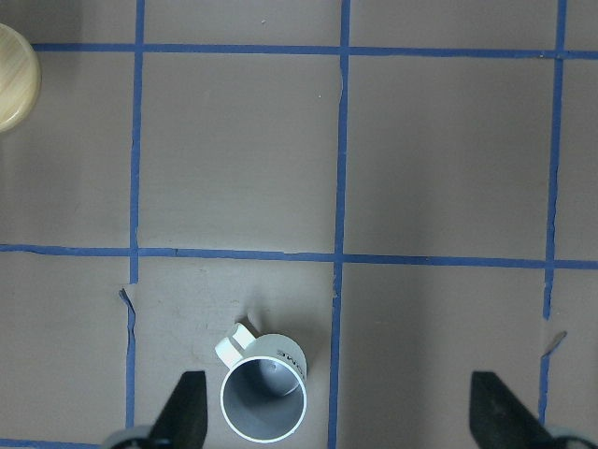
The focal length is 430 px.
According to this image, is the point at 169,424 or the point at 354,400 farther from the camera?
the point at 354,400

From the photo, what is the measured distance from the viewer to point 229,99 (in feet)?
1.651

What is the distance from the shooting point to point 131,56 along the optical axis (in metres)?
0.506

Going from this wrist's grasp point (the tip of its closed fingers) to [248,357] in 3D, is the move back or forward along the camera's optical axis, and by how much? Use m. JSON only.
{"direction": "forward", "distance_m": 0.257}

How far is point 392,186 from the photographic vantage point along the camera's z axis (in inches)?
19.63

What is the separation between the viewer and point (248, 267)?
1.663 feet

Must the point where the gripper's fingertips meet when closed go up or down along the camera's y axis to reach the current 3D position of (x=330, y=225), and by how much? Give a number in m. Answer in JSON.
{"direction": "up", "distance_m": 0.058}

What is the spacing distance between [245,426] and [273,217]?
0.728 feet

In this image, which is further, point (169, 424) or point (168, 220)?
point (168, 220)

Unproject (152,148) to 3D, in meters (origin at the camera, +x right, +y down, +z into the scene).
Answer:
(-0.174, -0.091, 0.507)

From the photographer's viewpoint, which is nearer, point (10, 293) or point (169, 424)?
point (169, 424)

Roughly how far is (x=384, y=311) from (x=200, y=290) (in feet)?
0.710

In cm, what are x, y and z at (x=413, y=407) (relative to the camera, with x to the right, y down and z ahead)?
(13.0, 21.0, 50.3)

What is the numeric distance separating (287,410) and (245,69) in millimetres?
382

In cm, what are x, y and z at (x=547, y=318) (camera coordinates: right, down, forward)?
(28.1, 10.6, 49.6)

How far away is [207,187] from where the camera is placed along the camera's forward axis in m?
0.506

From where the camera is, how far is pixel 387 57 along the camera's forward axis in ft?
1.627

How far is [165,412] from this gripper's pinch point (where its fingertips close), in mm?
65

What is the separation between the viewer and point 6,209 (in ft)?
1.688

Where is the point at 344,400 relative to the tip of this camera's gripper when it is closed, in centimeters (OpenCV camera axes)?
(3.8, 14.7, 34.7)

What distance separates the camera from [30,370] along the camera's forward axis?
518 mm

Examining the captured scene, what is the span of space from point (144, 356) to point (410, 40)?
48.1cm

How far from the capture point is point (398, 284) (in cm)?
50.1

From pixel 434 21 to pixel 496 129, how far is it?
0.142m

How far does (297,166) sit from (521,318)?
31.1cm
